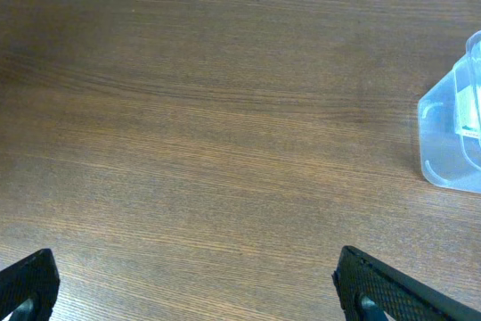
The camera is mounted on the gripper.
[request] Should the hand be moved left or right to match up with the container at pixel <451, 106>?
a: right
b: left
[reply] a: right
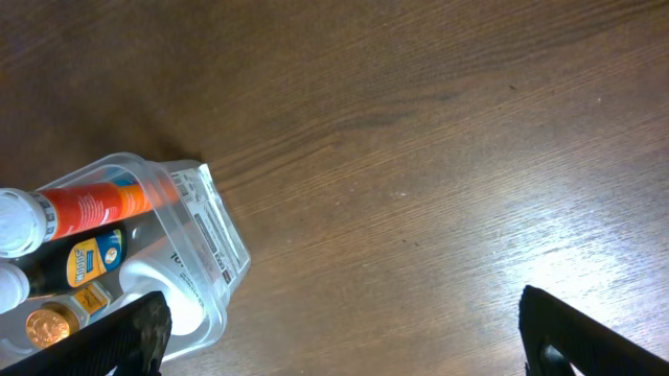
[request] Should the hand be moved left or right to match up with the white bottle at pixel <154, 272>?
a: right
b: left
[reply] b: left
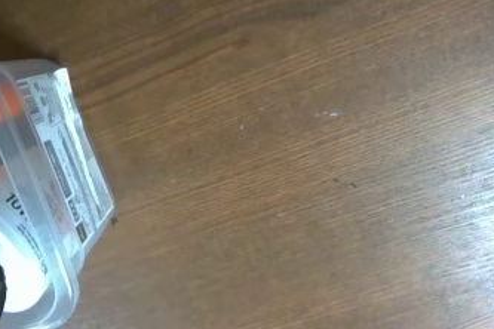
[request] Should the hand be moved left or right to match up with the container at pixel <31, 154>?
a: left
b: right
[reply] a: left
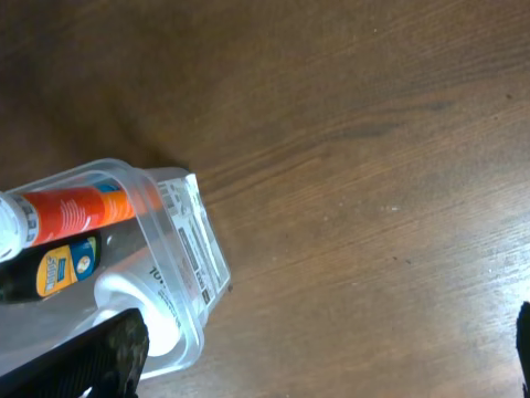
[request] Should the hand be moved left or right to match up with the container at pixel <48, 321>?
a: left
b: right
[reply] a: left
